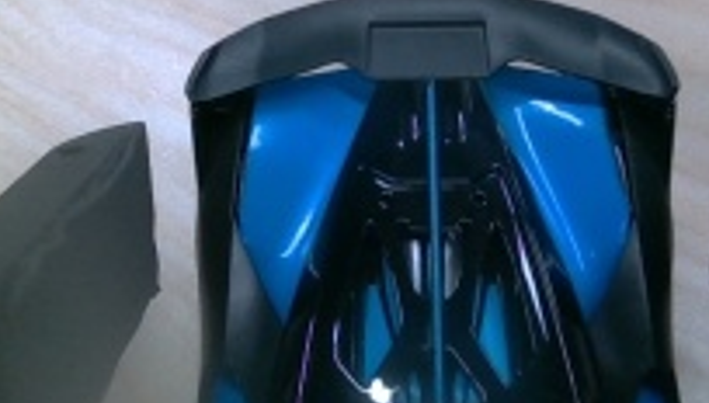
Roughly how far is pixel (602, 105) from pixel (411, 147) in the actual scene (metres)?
That's roughly 0.022 metres.
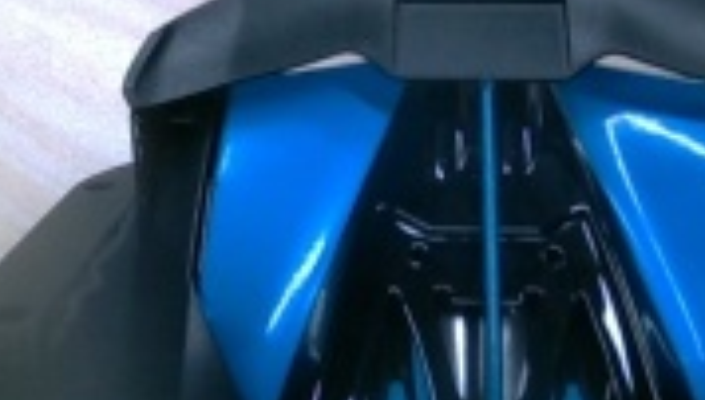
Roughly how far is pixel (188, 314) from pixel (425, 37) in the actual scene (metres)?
That's roughly 0.030 metres.
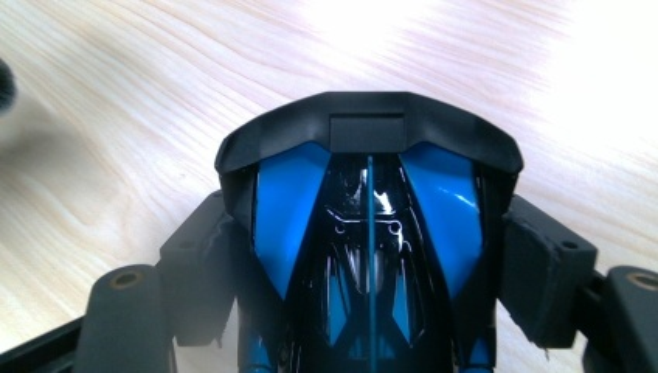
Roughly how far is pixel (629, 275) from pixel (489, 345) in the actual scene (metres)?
That's roughly 0.030 metres.
